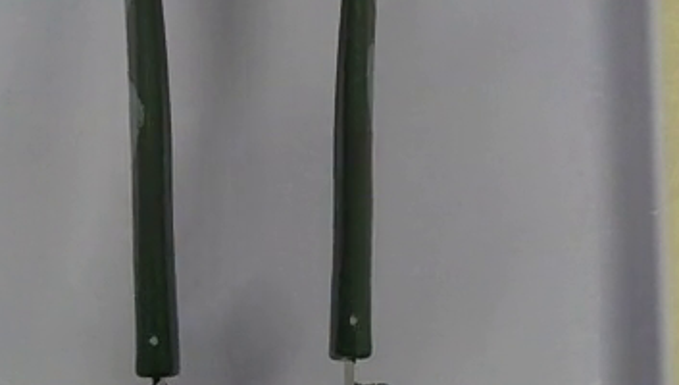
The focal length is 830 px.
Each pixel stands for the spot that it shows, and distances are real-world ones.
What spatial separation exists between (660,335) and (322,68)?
10.1 centimetres

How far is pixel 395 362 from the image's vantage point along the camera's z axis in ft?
0.60

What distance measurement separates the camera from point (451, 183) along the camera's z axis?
0.19m

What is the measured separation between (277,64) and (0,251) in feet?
0.23

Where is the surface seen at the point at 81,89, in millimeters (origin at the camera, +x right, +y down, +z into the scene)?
(-55, -22, 177)

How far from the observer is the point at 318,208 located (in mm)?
184

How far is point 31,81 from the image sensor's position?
6.90 inches

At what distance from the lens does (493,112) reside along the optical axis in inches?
7.65

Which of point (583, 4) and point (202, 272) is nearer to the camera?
point (202, 272)

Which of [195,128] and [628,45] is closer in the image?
[195,128]

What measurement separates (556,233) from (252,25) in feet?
0.28

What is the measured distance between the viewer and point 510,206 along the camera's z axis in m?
0.19

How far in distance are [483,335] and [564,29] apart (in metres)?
0.07

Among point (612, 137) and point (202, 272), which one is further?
point (612, 137)

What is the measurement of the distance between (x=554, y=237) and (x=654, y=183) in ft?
0.09

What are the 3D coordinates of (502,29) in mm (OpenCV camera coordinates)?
(38, -37, 197)

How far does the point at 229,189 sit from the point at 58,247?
3.8 centimetres

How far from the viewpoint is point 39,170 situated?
0.569 feet

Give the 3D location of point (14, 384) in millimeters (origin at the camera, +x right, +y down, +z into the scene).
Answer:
(-68, 40, 167)

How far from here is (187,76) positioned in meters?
0.18

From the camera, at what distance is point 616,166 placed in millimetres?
198
